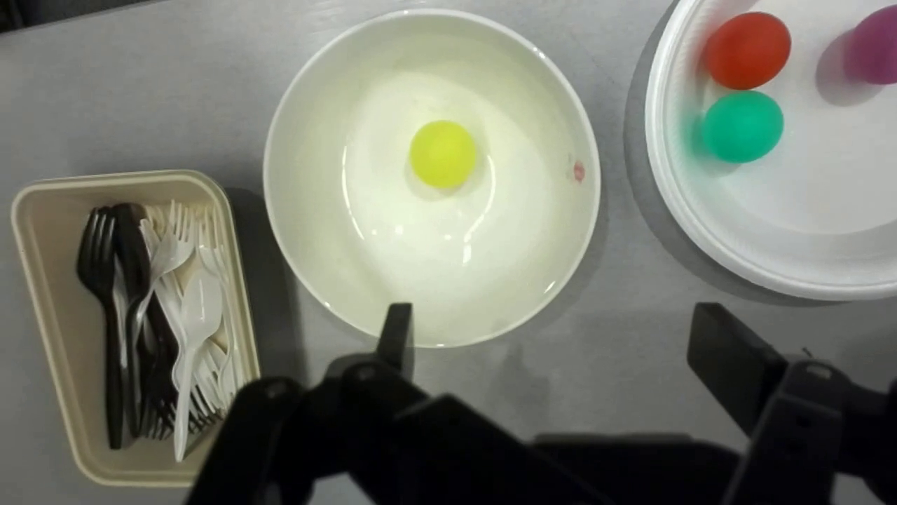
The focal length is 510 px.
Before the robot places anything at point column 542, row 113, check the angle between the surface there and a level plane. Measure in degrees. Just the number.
64
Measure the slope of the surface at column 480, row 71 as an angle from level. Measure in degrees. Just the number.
61
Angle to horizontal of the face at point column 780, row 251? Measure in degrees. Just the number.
31
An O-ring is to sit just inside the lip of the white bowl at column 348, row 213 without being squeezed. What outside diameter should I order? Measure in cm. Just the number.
17
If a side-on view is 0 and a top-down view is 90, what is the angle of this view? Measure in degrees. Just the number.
75
